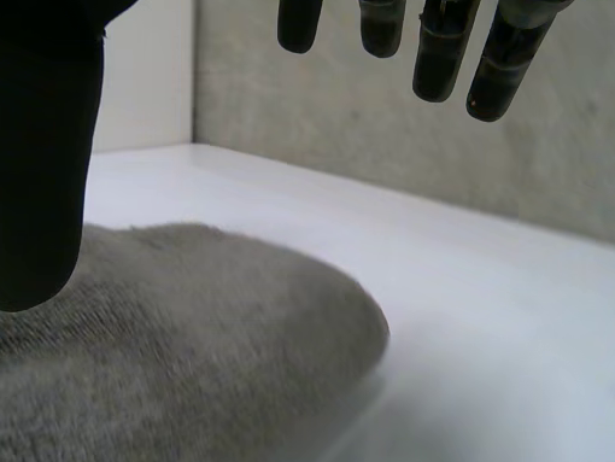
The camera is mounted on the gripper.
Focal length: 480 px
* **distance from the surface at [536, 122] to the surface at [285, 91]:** 396 millimeters
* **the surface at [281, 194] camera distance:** 650 millimeters
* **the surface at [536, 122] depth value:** 600 millimeters
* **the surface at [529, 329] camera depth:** 355 millimeters
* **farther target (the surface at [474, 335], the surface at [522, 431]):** the surface at [474, 335]
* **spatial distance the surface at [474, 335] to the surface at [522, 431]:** 93 millimeters
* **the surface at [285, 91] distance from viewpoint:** 810 millimeters
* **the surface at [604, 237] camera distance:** 584 millimeters
